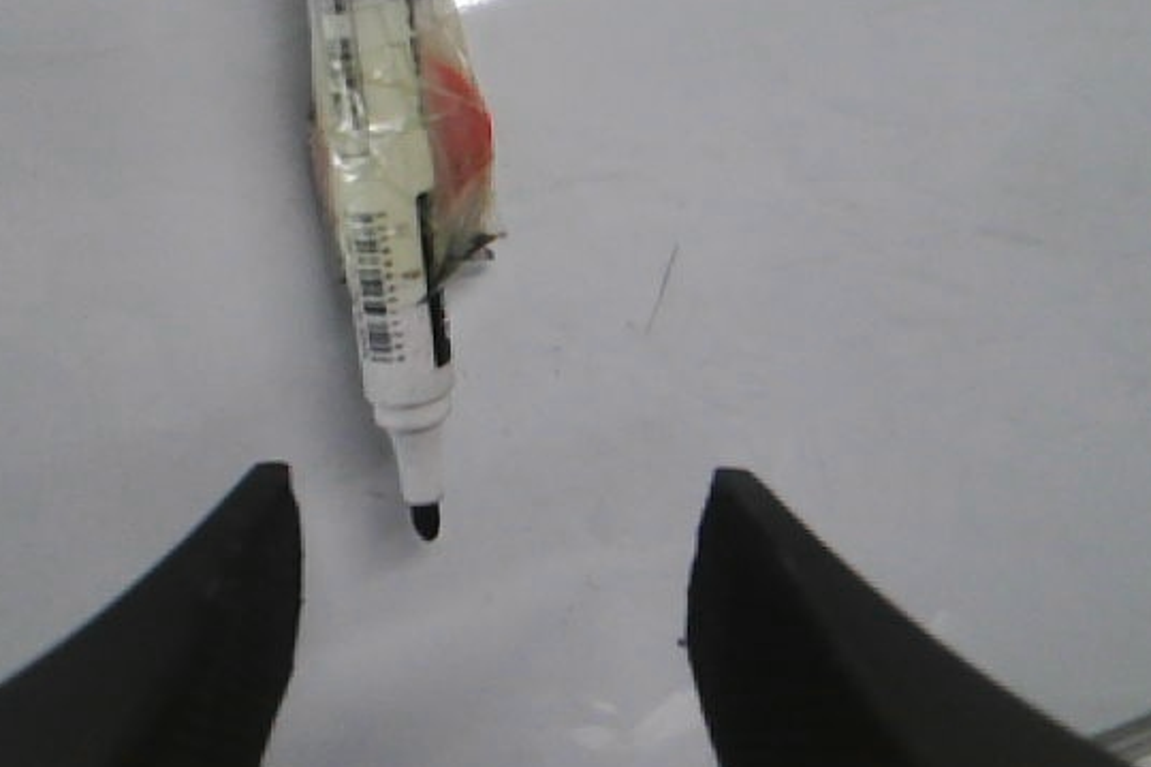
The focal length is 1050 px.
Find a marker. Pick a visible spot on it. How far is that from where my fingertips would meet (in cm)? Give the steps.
Where the fingertips would meet: pixel (495, 541), depth ≈ 11.6 cm
Marker: pixel (366, 90), depth ≈ 15.3 cm
Forward = object depth - fingertip depth = 15.3 - 11.6 = 3.7 cm
Right of the fingertips ≈ -1.9 cm
Down from the fingertips ≈ -5.5 cm
Total distance = √(forward² + right² + down²) = √(3.7² + (-1.9)² + (-5.5)²) = 6.9 cm
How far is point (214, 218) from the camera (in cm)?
17.8
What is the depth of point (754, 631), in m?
0.094
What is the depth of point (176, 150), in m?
0.175
